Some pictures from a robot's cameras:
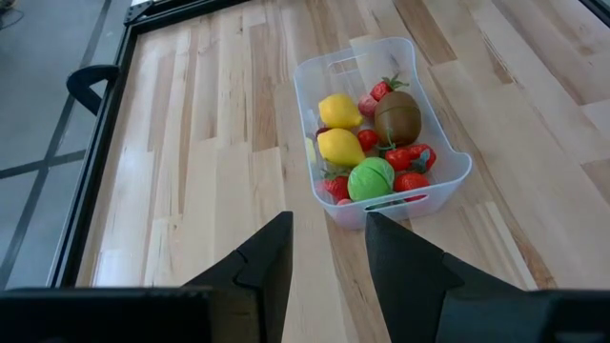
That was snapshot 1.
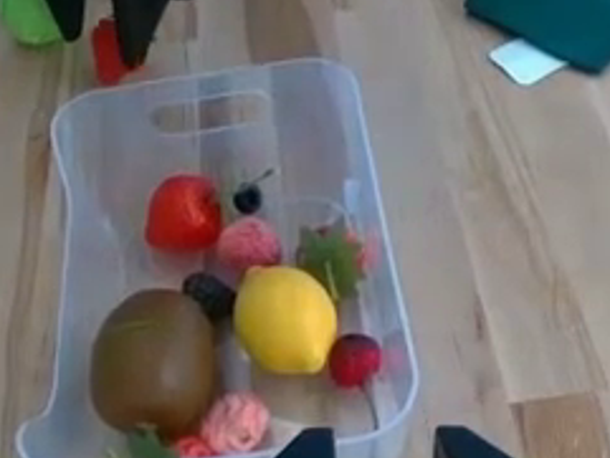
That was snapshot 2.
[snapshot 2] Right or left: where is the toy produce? left
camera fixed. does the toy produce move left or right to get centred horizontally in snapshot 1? left
